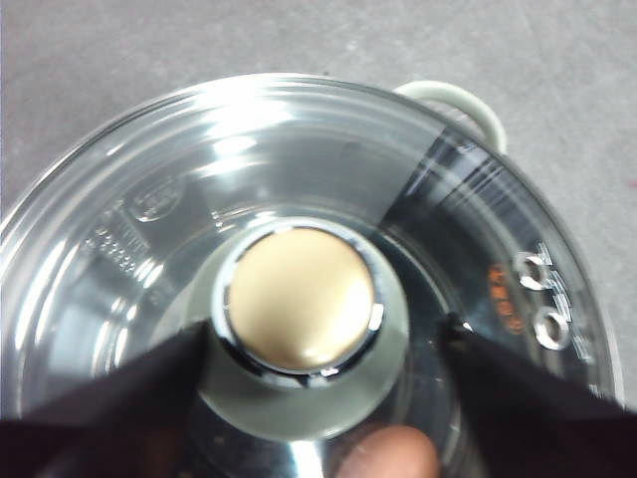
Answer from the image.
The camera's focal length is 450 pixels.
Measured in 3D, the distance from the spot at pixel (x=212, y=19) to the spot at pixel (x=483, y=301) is 338 millimeters.
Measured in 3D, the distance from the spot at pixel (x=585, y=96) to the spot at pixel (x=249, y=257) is 411 millimeters.
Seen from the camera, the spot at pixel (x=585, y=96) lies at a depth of 416 millimeters.
